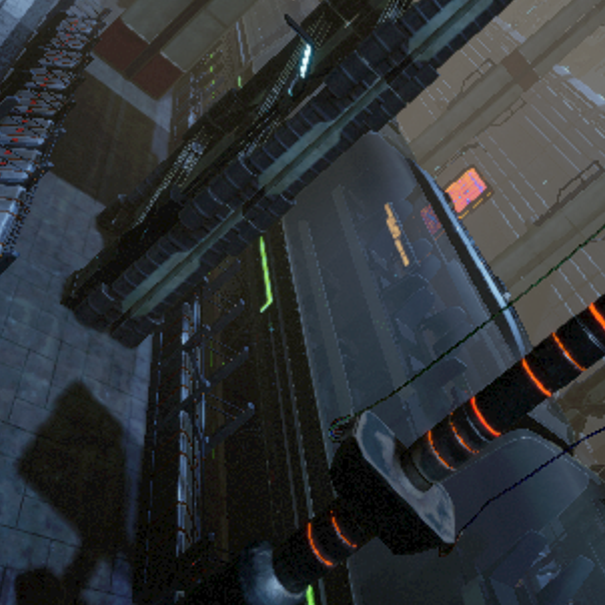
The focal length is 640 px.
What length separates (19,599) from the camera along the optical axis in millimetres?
7940

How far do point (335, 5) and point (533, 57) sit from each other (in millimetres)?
23581

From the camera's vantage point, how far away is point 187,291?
35.8ft

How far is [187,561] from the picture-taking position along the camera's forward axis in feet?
28.0

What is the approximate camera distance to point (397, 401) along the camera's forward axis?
12697 mm

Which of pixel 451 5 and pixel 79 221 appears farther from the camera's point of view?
pixel 79 221

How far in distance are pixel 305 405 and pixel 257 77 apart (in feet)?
18.6

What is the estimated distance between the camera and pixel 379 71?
8.70m

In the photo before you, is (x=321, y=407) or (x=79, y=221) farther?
(x=79, y=221)

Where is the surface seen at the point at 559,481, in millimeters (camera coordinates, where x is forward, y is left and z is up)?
(8692, -3478, -2354)

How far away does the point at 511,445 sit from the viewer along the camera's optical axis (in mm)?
7960

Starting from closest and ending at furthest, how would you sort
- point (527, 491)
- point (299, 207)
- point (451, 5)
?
point (451, 5) < point (527, 491) < point (299, 207)

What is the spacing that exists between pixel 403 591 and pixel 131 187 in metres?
9.71

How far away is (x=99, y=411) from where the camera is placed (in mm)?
10225

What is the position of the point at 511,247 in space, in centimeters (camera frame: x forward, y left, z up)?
(2441, -830, 217)

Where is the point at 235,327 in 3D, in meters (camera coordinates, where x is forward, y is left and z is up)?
(13.43, 1.22, -0.38)

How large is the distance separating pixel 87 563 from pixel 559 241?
68.2 feet

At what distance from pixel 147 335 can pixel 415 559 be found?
5.41 m

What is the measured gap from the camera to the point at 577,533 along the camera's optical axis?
20.1 m

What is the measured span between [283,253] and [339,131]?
4.40m

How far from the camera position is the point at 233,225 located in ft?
33.2

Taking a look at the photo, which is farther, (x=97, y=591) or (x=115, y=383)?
(x=115, y=383)

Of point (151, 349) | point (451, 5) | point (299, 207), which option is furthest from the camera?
point (299, 207)
